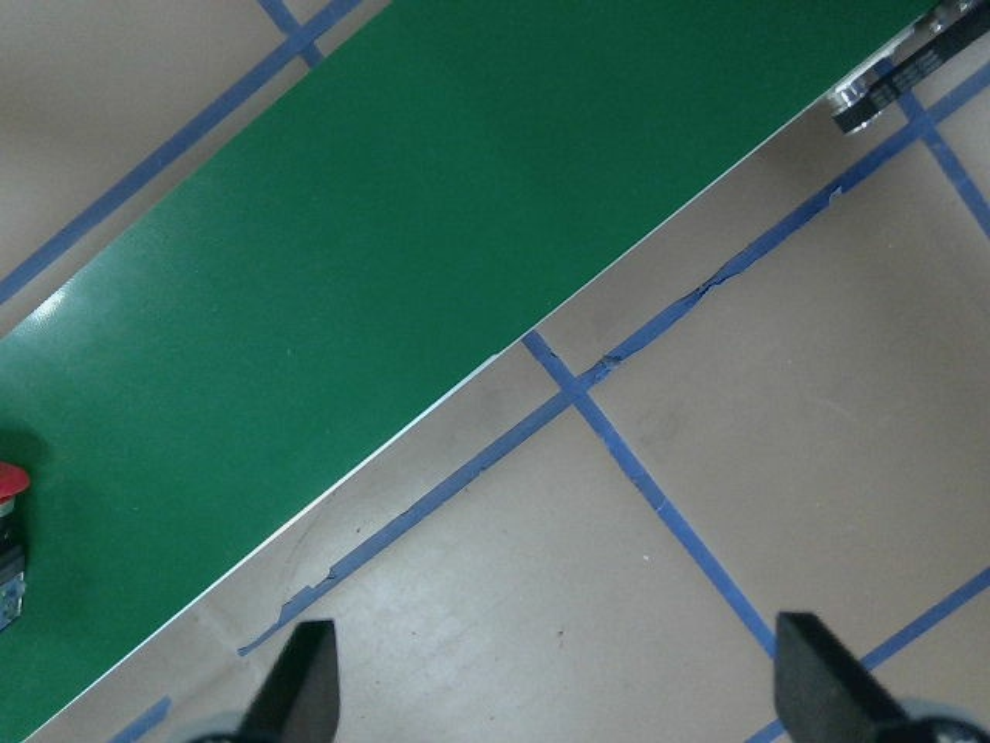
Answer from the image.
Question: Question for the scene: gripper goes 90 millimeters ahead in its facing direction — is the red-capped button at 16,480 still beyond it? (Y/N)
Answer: Y

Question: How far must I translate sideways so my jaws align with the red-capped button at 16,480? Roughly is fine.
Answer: 23 centimeters left, roughly.

